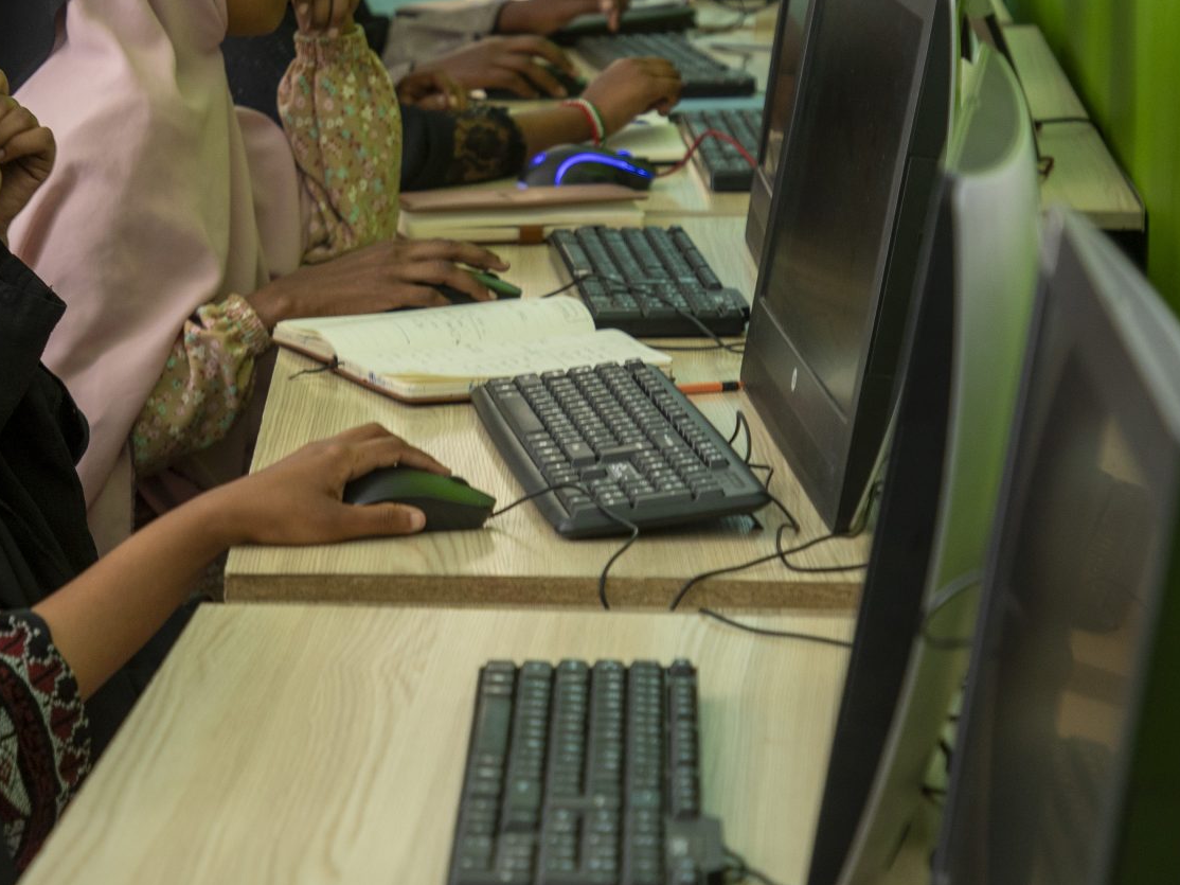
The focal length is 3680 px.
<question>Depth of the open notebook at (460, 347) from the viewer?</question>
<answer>96.5 in</answer>
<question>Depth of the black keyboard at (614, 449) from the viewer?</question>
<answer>84.8 in</answer>
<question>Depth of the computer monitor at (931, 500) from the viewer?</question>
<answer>61.1 in</answer>
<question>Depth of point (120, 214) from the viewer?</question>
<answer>101.7 in</answer>
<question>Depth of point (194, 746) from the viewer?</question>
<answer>72.1 in</answer>
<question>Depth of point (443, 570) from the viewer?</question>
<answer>80.1 in</answer>
